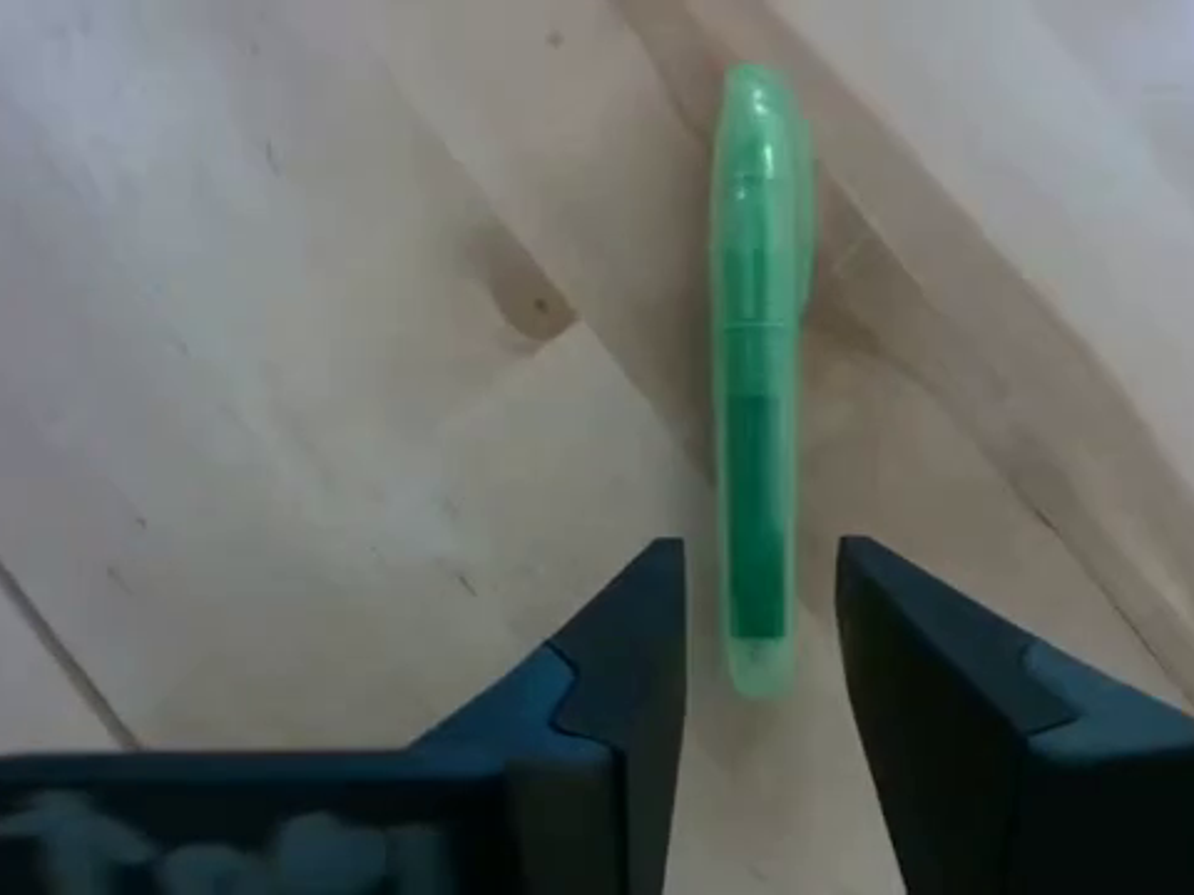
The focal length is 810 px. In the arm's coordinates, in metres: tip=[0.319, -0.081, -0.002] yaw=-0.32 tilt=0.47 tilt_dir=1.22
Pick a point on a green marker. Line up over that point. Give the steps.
Green marker: at (752, 374)
Spot straight below the gripper: (771, 575)
Gap right in the image ≈ -0.002 m
Gap up in the image ≈ 0.029 m
Image right, in the arm's axes = (cos(yaw), sin(yaw)) = (cos(-0.32), sin(-0.32)) = (0.949, -0.315)
Image up, in the arm's axes = (-sin(yaw), cos(yaw)) = (0.315, 0.949)
Move = gap right × image right + gap up × image up = -0.002 × (0.949, -0.315) + 0.029 × (0.315, 0.949) = (0.007, 0.028) m
New position = tip + move = (0.319, -0.081) + (0.007, 0.028) = (0.326, -0.053) m
Distance to move = √(0.007² + 0.028²) = 0.029 m
Lined up before moving (within 0.02 m)? 0.029 ≥ 0.02, so no
